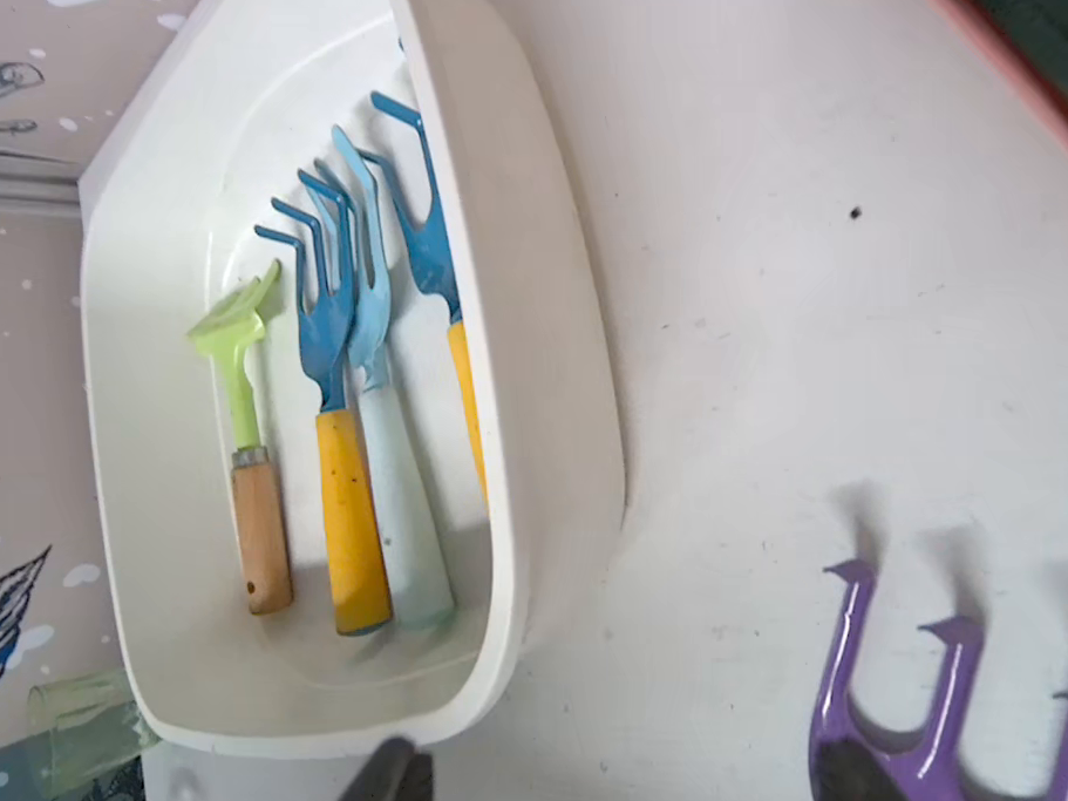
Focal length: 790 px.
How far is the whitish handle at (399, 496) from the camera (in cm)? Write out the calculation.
Physical size ≈ 10.4 cm
Endpoints: (376, 387), (427, 624)
Size in the image = √((427 - 376)² + (624 - 387)²) = 242 px
Distance = focal length · physical size / size in the image = 790 · 10.4 / 242 = 34.0 cm
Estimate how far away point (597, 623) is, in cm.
30.4
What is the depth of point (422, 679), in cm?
30.3
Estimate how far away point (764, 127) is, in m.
0.250
